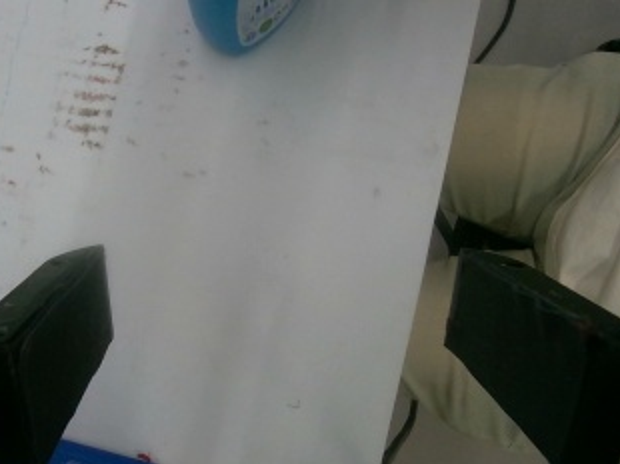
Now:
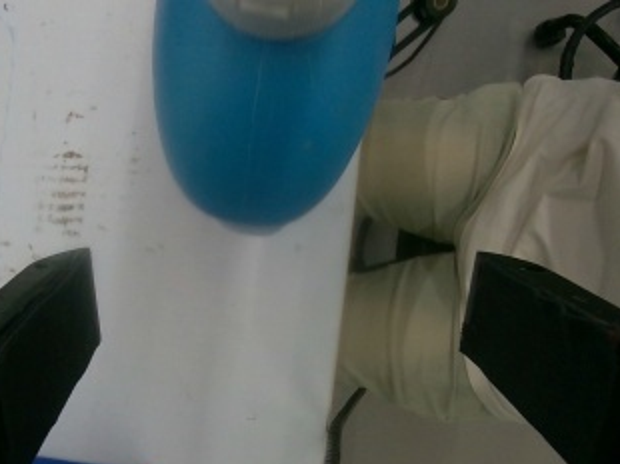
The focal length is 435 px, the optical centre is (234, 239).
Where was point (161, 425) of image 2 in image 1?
[174, 401]
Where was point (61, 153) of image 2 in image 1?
[92, 45]
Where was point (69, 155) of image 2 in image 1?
[102, 49]
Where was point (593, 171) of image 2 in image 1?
out of view
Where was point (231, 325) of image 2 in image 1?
[280, 281]
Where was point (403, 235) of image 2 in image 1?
[463, 225]
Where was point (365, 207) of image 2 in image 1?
hidden
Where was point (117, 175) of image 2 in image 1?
[158, 79]
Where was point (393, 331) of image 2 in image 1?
hidden
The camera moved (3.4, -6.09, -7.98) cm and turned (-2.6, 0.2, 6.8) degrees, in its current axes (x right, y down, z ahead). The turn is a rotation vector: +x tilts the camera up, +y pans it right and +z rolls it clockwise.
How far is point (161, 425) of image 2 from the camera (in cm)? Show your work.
In image 1: (174, 401)
Lens distortion: small
Without the rotation = (174, 401) rotated by (2.6, -0.2, -6.8) degrees = (192, 385)
Shift in y = 385 − 425 = -40 px
Pixels from centre = 385 − 239 = 146 px
Depth = (focal length × move down − pixels from centre × move ahead) ÷ shift = (435 × (-6.09) − 146 × (-7.98)) ÷ (-40) = (-2649.15 − (-1165.08)) ÷ (-40) = -1484.07 ÷ (-40) = 37.1 cm
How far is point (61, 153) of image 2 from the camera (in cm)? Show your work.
In image 1: (92, 45)
Lens distortion: small
Without the rotation = (92, 45) rotated by (2.6, -0.2, -6.8) degrees = (64, 39)
Shift in y = 39 − 153 = -114 px
Pixels from centre = 39 − 239 = -200 px
Depth = (focal length × move down − pixels from centre × move ahead) ÷ shift = (435 × (-6.09) − (-200) × (-7.98)) ÷ (-114) = (-2649.15 − 1596) ÷ (-114) = -4245.15 ÷ (-114) = 37.2 cm
